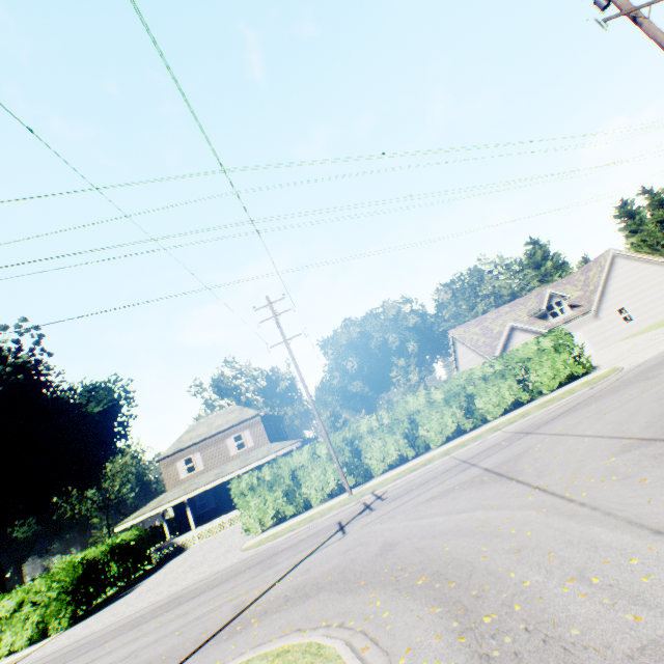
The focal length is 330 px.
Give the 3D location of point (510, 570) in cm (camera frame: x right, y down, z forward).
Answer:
(285, 380, 529)

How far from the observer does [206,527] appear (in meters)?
27.4

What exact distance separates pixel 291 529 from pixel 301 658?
10.8 m

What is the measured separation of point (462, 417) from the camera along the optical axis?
66.8ft

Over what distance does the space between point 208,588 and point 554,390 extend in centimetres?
2040

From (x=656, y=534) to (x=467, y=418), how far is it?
649 inches

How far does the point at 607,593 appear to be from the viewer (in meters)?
4.03

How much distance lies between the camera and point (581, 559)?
4801 mm

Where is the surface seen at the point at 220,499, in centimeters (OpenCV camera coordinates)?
(-1013, 1522, 3016)

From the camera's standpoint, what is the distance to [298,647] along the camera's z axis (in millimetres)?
5754

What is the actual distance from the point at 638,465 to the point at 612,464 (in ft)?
1.94

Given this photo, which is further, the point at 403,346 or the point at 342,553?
the point at 403,346

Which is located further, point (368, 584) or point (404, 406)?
point (404, 406)

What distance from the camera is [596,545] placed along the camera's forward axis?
4953 mm

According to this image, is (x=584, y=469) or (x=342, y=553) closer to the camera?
(x=584, y=469)

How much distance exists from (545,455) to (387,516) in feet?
17.1

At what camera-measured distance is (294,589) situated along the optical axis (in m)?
8.58

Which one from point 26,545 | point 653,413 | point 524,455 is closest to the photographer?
point 653,413

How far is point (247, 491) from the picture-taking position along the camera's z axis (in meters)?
18.7

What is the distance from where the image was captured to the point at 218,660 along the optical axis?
6.88m

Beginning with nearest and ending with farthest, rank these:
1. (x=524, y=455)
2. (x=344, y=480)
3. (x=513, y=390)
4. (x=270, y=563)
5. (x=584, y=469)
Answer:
1. (x=584, y=469)
2. (x=524, y=455)
3. (x=270, y=563)
4. (x=344, y=480)
5. (x=513, y=390)

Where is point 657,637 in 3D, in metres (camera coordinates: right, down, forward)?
(3.21, 3.01, 3.27)

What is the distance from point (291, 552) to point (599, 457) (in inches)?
403
